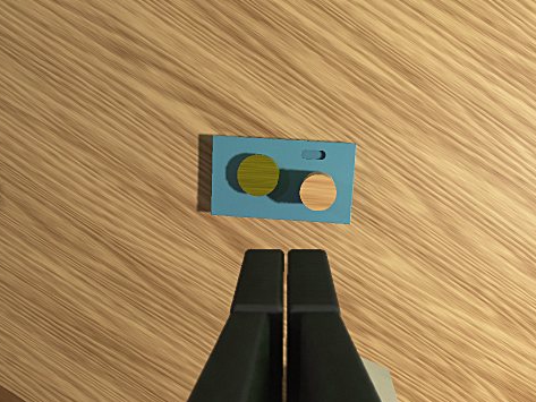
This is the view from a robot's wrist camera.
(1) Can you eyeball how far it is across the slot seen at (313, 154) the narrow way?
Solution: 0.7 centimetres
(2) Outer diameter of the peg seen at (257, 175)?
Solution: 3.0 centimetres
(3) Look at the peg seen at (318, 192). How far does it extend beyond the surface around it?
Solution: 2.9 centimetres
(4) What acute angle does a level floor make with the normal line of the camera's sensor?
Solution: 79°
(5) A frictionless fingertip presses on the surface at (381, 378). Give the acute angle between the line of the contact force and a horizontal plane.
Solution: 0°
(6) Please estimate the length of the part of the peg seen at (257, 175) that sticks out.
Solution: 1.1 centimetres
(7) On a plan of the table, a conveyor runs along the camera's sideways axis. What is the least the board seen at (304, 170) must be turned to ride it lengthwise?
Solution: 3°
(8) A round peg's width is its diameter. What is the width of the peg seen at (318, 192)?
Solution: 2.4 centimetres
